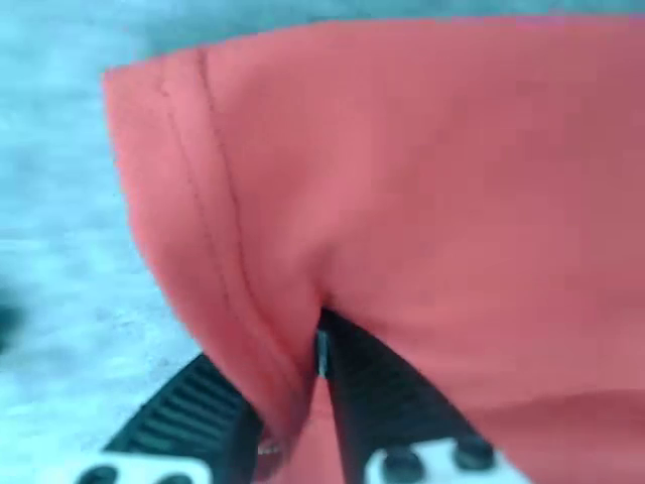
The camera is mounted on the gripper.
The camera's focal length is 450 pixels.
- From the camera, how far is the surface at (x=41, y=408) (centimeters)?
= 13.7
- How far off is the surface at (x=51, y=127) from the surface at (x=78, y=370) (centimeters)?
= 7.0
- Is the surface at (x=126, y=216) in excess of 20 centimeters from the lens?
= nope
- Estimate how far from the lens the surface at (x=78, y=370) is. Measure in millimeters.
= 130
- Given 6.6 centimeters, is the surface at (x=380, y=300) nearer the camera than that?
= nope
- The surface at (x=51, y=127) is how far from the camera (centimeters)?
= 9.7
